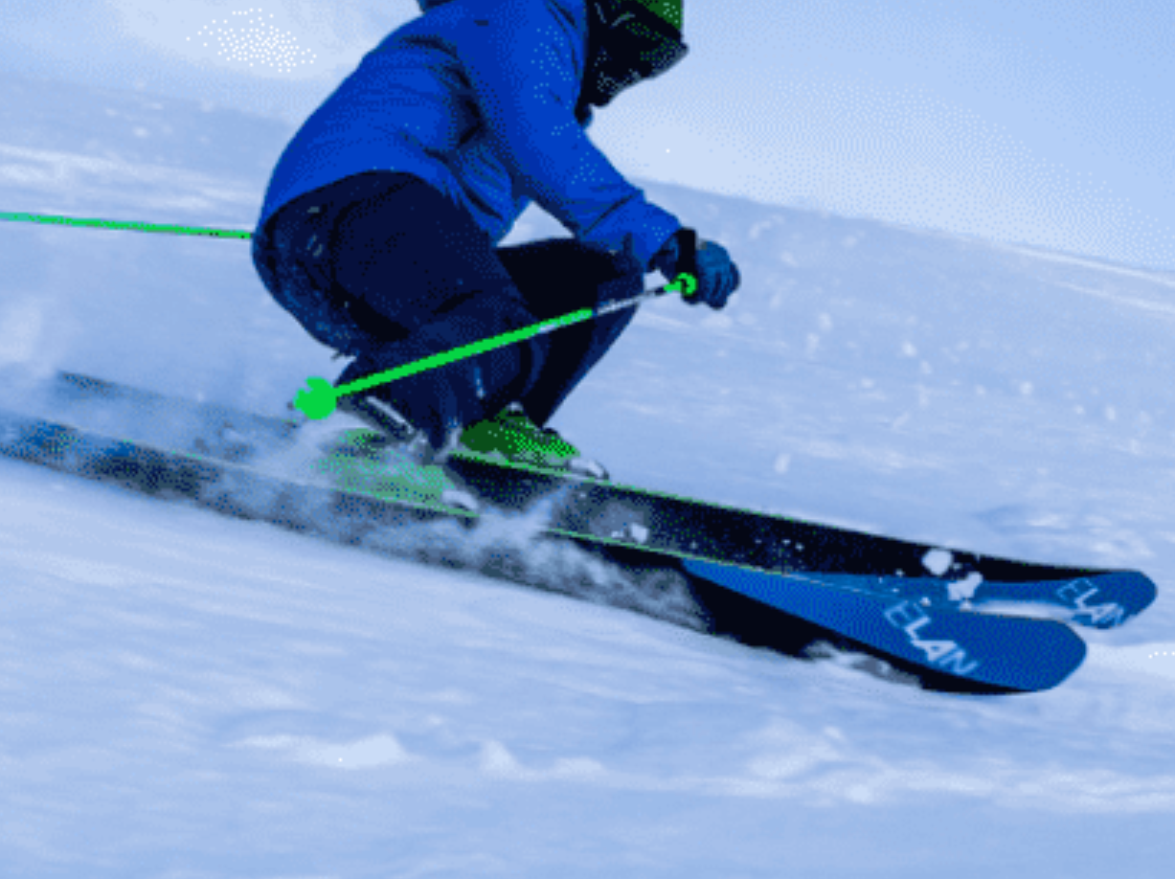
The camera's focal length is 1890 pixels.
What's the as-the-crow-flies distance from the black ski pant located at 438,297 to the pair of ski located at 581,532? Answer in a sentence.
A string stretched from the black ski pant located at 438,297 to the pair of ski located at 581,532 would measure 37 cm.
